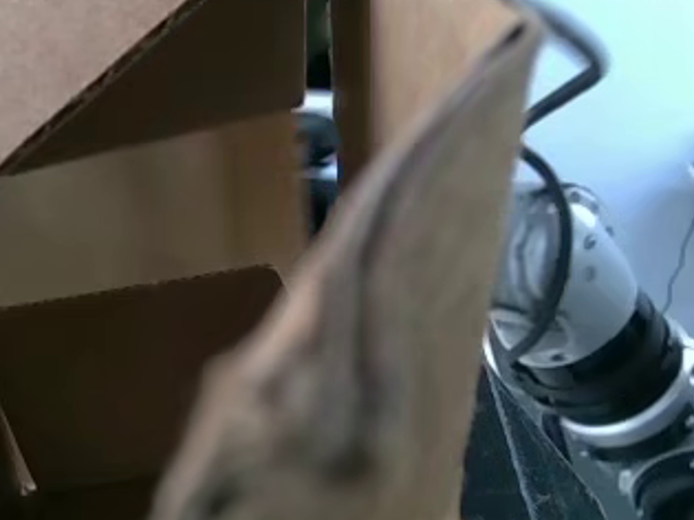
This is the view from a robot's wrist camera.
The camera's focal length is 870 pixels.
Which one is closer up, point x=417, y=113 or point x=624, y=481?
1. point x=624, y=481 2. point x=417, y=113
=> 2
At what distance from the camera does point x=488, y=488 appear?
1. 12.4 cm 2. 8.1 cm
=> 2
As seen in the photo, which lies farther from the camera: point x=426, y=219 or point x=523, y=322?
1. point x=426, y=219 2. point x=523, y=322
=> 2
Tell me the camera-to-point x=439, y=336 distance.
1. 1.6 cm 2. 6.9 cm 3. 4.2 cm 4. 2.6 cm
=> 2
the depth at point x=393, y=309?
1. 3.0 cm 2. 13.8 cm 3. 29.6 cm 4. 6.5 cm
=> 4
